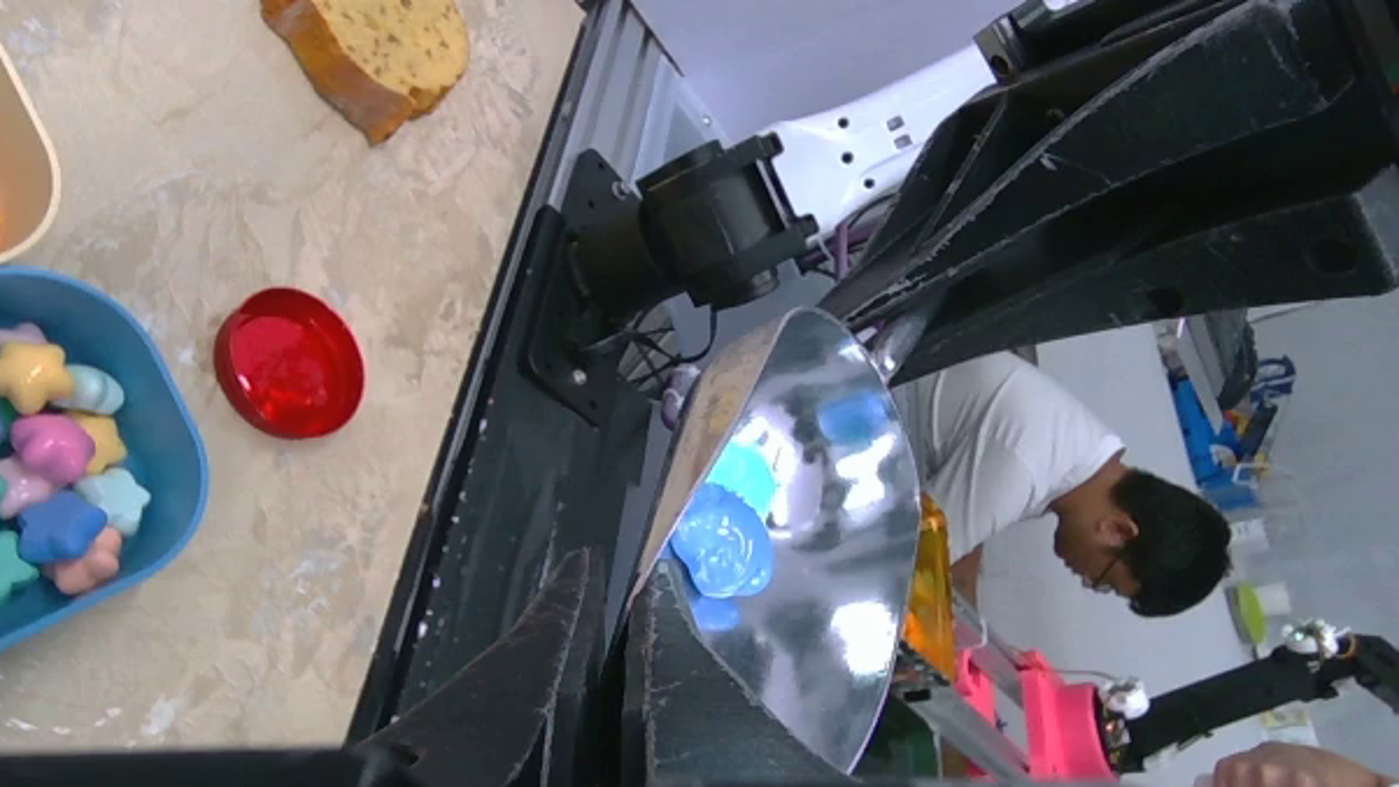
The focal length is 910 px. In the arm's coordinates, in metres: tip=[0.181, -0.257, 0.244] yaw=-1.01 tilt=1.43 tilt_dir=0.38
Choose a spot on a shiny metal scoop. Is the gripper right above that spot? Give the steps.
Shiny metal scoop: at (797, 396)
Where the gripper would land: (35, 724)
Offset right in the picture ≈ 0.029 m
Offset up in the picture ≈ 0.037 m
Picture right, in the arm's axes = (cos(yaw), sin(yaw)) = (cos(-1.01), sin(-1.01)) = (0.532, -0.847)
Picture up, in the arm's axes = (-sin(yaw), cos(yaw)) = (0.847, 0.532)
Move = offset right * picture right + offset up * picture up = 0.029 * (0.532, -0.847) + 0.037 * (0.847, 0.532) = (0.047, -0.005) m
New position = tip + move = (0.181, -0.257) + (0.047, -0.005) = (0.228, -0.262) m
Distance to move = sqrt(0.047^2 + (-0.005)^2) = 0.047 m
Lined up (within 0.02 m)? 0.047 >= 0.02, so no
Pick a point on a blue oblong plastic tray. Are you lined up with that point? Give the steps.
Blue oblong plastic tray: at (103, 338)
Where the gripper would land: (35, 724)
Offset right in the picture ≈ -0.026 m (as if seen from straight overhead; perspective puts the point's pixel right of the landing spot)
Offset up in the picture ≈ 0.115 m
Picture right, in the arm's axes = (cos(yaw), sin(yaw)) = (cos(-1.01), sin(-1.01)) = (0.532, -0.847)
Picture up, in the arm's axes = (-sin(yaw), cos(yaw)) = (0.847, 0.532)
Move = offset right * picture right + offset up * picture up = -0.026 * (0.532, -0.847) + 0.115 * (0.847, 0.532) = (0.084, 0.083) m
New position = tip + move = (0.181, -0.257) + (0.084, 0.083) = (0.265, -0.174) m
Distance to move = sqrt(0.084^2 + 0.083^2) = 0.118 m
Lined up (within 0.02 m)? 0.118 >= 0.02, so no
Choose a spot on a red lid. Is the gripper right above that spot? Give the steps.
Red lid: at (289, 364)
Where the gripper would land: (35, 724)
Offset right in the picture ≈ 0.053 m
Offset up in the picture ≈ 0.157 m
Picture right, in the arm's axes = (cos(yaw), sin(yaw)) = (cos(-1.01), sin(-1.01)) = (0.532, -0.847)
Picture up, in the arm's axes = (-sin(yaw), cos(yaw)) = (0.847, 0.532)
Move = offset right * picture right + offset up * picture up = 0.053 * (0.532, -0.847) + 0.157 * (0.847, 0.532) = (0.161, 0.039) m
New position = tip + move = (0.181, -0.257) + (0.161, 0.039) = (0.342, -0.218) m
Distance to move = sqrt(0.161^2 + 0.039^2) = 0.166 m
Lined up (within 0.02 m)? 0.166 >= 0.02, so no
